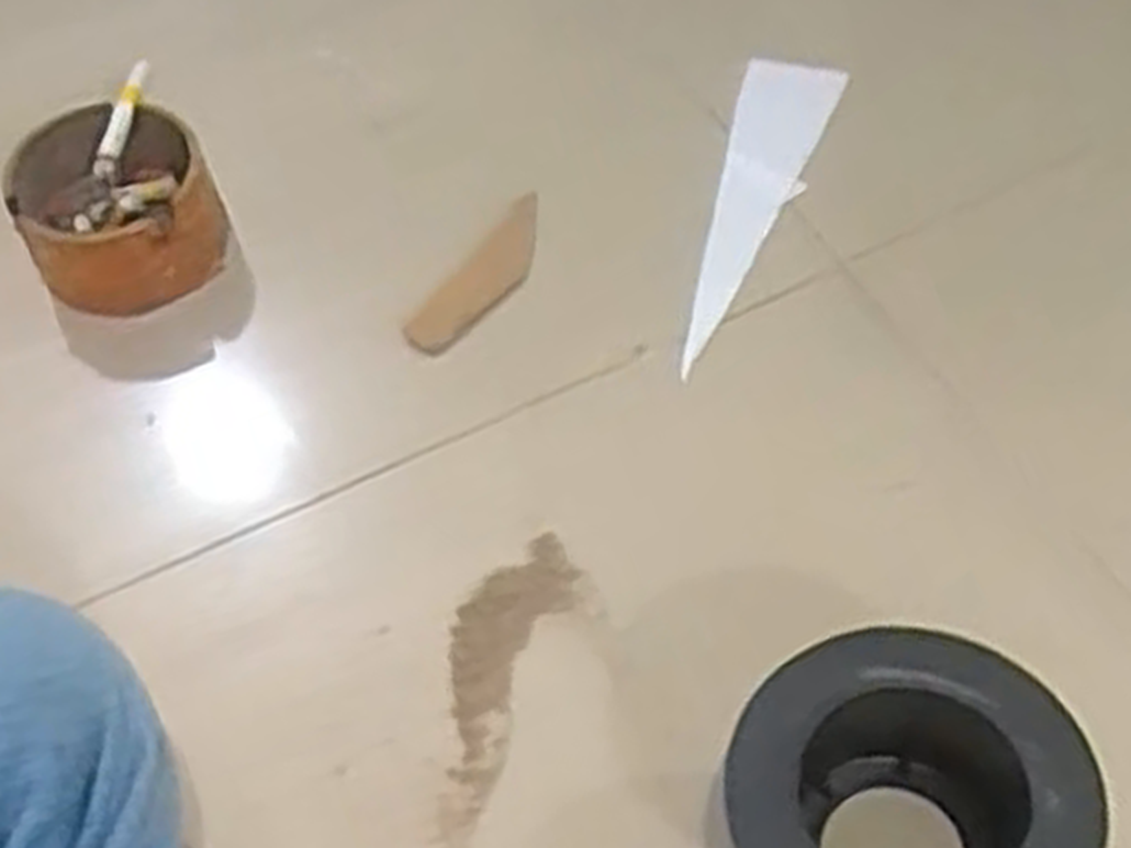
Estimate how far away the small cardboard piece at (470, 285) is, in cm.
61.8
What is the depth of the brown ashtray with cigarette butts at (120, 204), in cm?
63.4
